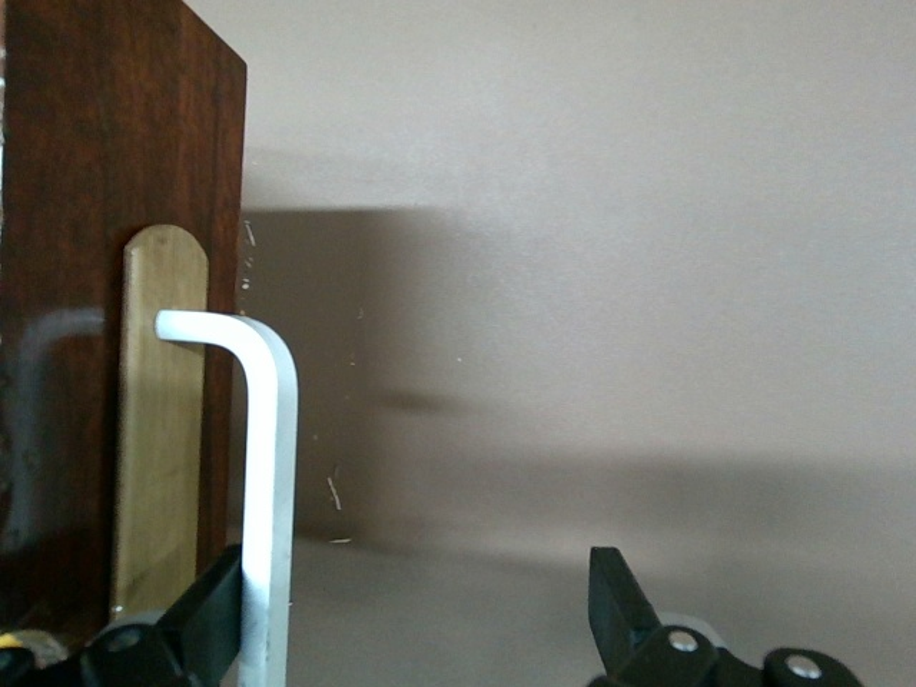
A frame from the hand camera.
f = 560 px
Operator: Is the tool tip left of the handle seen at (266, 473)? True or false?
Robot: False.
Operator: The wooden box seen at (86, 171) on the left side of the tool? True or false?
Robot: True.
Operator: Looking at the wrist camera feed, what's the up/down separation between the handle seen at (266, 473) and the gripper's pointing line (inches)?
Robot: Up 1.4 inches.
Operator: The handle seen at (266, 473) — depth (inches)?
Robot: 5.2 inches.
Operator: wrist view, fingers at the wooden box seen at (86, 171), up or down?
Robot: Up.
